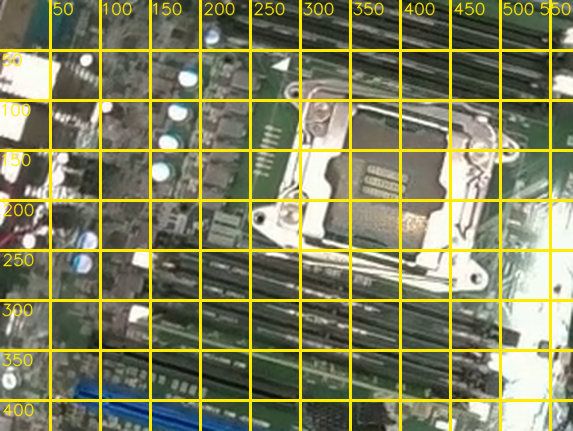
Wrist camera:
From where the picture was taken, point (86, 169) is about 30 cm away.
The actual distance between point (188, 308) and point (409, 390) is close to 10 cm.
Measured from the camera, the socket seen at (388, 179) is 30 cm away.
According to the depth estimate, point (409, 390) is 30 cm from the camera.
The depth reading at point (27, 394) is 31 cm.
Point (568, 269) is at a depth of 29 cm.
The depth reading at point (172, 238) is 29 cm.
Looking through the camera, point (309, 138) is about 30 cm away.
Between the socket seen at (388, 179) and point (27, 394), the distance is 18 cm.
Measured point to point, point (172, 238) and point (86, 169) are 5 cm apart.
